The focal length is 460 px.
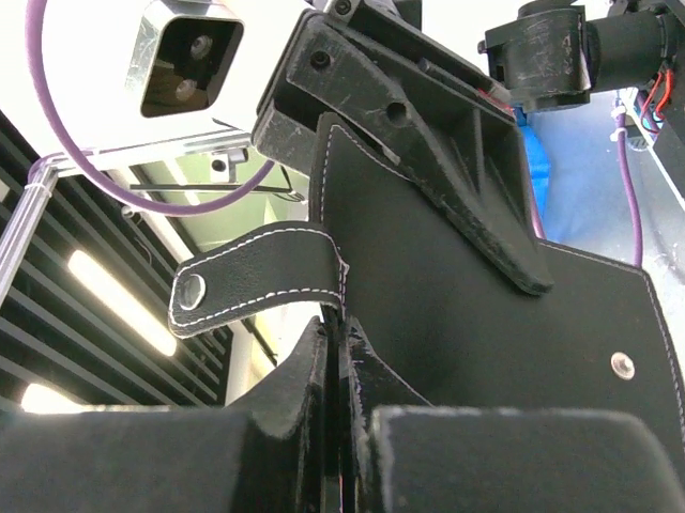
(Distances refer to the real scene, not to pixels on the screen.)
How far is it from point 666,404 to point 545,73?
1.001ft

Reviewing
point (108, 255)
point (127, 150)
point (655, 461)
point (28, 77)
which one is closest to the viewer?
point (655, 461)

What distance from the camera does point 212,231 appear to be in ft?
13.711

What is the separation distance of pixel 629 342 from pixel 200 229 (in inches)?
164.63

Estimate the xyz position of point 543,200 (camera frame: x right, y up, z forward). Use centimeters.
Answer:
(33.3, 9.3, 77.1)

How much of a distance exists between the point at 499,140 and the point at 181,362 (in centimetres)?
430.3

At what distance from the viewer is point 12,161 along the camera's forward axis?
7.829 feet

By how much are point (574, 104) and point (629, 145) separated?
137 mm

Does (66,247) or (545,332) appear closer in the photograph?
(545,332)

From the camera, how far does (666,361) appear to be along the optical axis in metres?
0.174

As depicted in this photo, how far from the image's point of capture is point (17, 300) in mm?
2505

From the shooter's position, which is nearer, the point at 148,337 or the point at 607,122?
the point at 607,122

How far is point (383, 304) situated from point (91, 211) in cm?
341.5

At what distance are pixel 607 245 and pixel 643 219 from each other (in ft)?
0.322

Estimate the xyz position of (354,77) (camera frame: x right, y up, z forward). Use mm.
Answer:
(4, 63, 163)

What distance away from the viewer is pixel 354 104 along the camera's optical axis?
0.168m

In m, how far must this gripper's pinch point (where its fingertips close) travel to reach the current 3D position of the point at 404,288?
0.026

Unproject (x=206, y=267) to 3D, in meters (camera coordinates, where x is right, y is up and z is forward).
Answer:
(-0.037, -0.003, 0.125)

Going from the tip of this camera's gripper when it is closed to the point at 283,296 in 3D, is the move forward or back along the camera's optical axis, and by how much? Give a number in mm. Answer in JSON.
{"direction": "back", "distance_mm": 30}

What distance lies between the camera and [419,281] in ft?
0.525

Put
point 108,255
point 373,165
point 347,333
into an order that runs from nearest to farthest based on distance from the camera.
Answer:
point 347,333, point 373,165, point 108,255

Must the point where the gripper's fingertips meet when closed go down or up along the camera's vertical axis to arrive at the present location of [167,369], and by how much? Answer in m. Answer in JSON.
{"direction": "down", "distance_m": 0.938}

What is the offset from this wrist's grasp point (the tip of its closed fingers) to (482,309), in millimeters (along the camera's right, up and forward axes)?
(52, 1, 15)

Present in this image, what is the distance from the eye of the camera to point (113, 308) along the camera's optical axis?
3276 millimetres

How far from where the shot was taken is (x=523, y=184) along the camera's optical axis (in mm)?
187

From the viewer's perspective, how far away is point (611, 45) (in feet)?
1.294

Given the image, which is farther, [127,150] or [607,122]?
[127,150]
